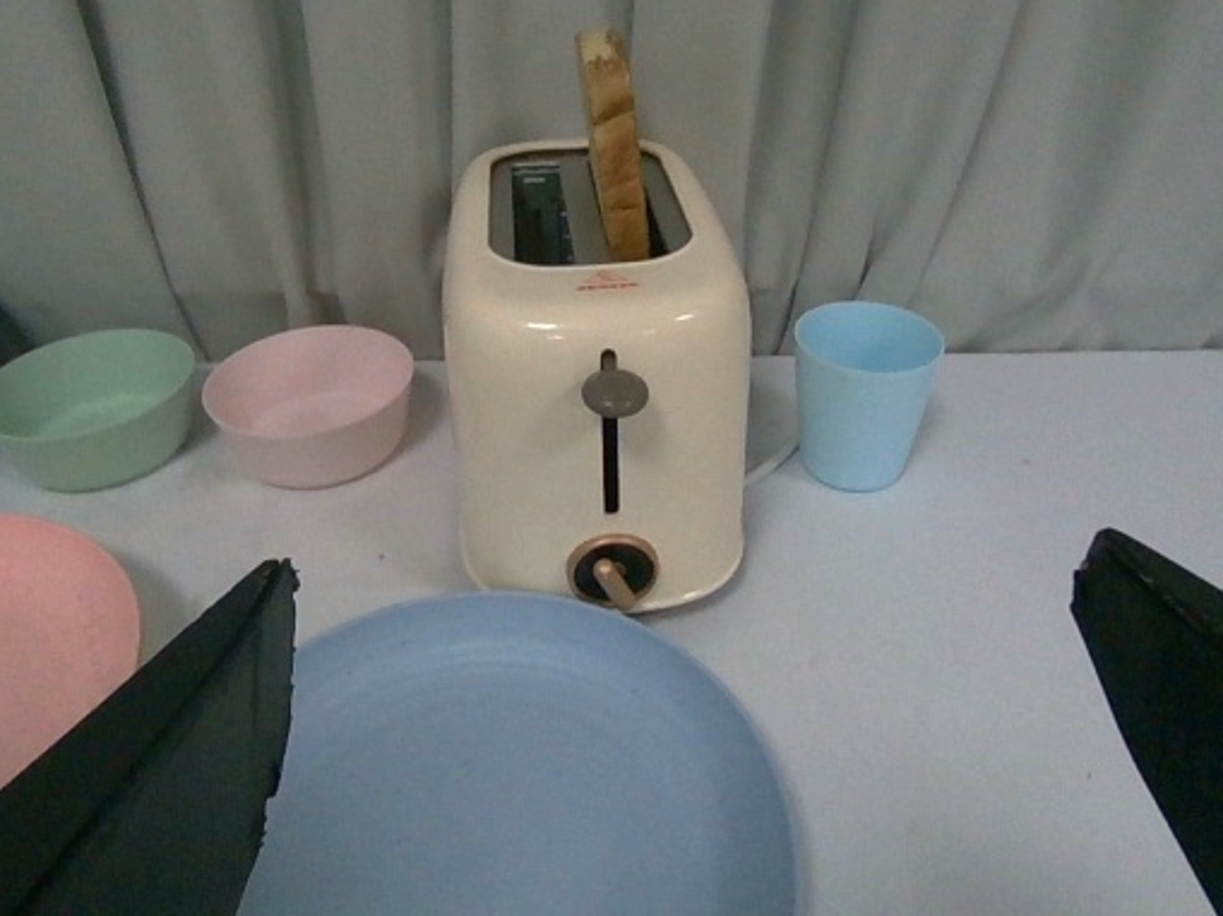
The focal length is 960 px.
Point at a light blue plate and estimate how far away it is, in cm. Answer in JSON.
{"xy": [503, 753], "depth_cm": 37.3}
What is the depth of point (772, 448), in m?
0.553
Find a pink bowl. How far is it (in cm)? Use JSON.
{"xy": [311, 405], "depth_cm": 58.9}
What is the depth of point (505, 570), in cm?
41.7
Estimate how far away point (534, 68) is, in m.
0.519
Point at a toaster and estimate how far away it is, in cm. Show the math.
Pixel: (599, 373)
Edge pixels: (448, 376), (748, 376)
Apparent size = 748 - 448 = 300 px
True size: about 12.3 cm
Depth = focal length * true size / apparent size = 960 * 12.3 / 300 = 39.4 cm
